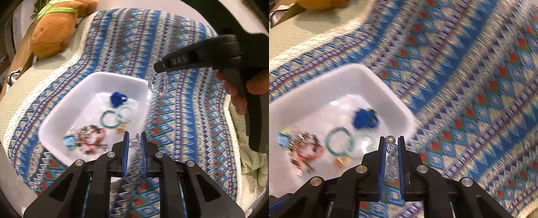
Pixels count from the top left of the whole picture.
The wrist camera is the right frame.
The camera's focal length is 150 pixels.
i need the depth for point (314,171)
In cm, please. 22.6 cm.
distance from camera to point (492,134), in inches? 10.7 in.
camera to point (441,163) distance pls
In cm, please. 28.0 cm.
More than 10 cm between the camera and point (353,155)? Yes.
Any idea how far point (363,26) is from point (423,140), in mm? 382 mm.
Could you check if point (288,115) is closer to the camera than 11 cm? No.
